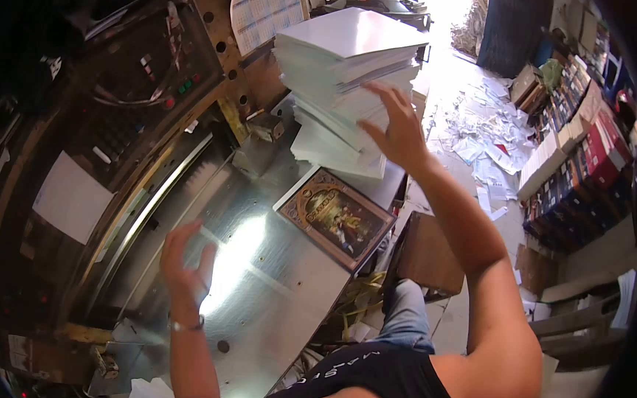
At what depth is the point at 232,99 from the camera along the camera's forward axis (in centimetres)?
55.5

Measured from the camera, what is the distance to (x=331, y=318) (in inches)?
45.79

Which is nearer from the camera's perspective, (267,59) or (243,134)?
(267,59)

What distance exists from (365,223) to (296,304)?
668 mm

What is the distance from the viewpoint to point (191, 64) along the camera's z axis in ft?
1.139

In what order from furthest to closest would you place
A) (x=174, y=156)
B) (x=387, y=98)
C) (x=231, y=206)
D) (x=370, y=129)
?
(x=231, y=206)
(x=174, y=156)
(x=370, y=129)
(x=387, y=98)

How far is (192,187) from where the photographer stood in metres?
0.919

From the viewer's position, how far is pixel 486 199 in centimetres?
132.8

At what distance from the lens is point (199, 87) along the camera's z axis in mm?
400

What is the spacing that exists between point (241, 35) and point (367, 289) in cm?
131.2

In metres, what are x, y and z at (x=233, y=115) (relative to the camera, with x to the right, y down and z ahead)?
(-0.247, -0.247, 0.604)

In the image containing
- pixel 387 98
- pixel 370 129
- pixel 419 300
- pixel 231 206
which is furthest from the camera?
pixel 231 206

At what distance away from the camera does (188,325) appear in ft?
0.916

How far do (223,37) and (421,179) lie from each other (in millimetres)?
532

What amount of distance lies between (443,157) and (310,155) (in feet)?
4.340

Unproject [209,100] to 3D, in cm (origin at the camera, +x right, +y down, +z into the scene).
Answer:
(-26.4, -24.6, 48.0)

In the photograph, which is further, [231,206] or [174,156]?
[231,206]

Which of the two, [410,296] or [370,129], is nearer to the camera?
[370,129]

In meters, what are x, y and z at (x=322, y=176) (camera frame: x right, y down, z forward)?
(0.012, -0.069, 0.711)

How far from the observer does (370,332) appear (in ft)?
3.599

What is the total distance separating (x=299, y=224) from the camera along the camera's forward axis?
65.1 centimetres

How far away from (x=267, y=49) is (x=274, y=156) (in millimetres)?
365

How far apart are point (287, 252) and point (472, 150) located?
168.5cm
